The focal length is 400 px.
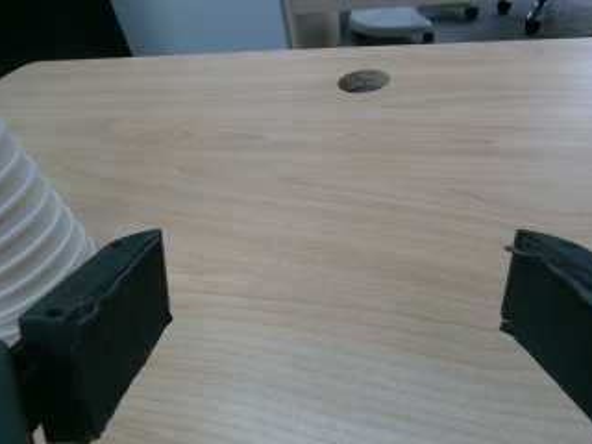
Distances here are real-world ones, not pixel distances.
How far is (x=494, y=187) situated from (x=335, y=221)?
101 mm

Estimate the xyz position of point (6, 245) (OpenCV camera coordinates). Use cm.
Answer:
(-14.5, 1.2, 20.1)

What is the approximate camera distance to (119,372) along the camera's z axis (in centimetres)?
7.3

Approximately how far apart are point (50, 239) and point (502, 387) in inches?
9.25

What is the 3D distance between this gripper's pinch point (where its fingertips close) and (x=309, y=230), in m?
0.136

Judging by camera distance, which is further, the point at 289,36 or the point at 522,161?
the point at 289,36

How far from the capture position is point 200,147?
1.135 feet

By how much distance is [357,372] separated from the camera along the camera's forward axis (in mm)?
178

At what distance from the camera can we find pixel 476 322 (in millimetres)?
185

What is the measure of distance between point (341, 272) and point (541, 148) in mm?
166

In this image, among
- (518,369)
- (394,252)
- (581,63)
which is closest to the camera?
(518,369)

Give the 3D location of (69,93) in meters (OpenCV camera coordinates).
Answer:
(-0.283, -0.161, 0.501)

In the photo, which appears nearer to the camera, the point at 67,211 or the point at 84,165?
the point at 67,211

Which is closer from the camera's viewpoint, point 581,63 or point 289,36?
point 581,63

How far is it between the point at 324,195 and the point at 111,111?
0.293 metres

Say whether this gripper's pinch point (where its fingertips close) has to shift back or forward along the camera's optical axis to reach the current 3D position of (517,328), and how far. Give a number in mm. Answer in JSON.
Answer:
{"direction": "back", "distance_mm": 23}

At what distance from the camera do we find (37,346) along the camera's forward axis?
61 mm

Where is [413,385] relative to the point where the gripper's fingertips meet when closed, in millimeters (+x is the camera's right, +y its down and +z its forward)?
(40, 63, 57)

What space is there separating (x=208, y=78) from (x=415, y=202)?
12.15 inches

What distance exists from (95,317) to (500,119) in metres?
0.315

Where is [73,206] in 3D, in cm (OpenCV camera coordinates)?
(-17.4, -1.2, 31.4)

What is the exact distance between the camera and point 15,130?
17.52 inches

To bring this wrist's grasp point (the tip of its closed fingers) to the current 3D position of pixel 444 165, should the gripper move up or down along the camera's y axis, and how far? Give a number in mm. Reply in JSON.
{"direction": "up", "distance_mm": 45}

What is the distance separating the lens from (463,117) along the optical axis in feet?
1.020

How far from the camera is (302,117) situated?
353mm

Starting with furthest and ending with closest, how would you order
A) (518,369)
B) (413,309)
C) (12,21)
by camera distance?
1. (12,21)
2. (413,309)
3. (518,369)

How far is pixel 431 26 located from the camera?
195.6 cm
